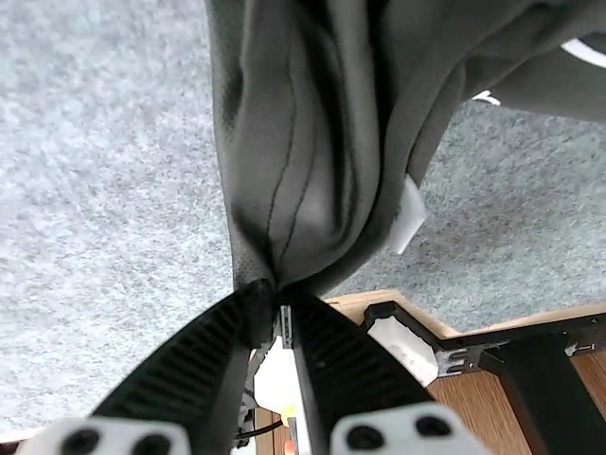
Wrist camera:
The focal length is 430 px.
* **camera range to pixel (x=74, y=380):** 0.258 m
* **viewer distance to pixel (x=82, y=125):** 0.144 m
* **depth margin pixel (x=65, y=162) over pixel (x=131, y=408):** 0.072 m
* **farther target (pixel (x=104, y=84), pixel (x=597, y=298)):** pixel (x=597, y=298)
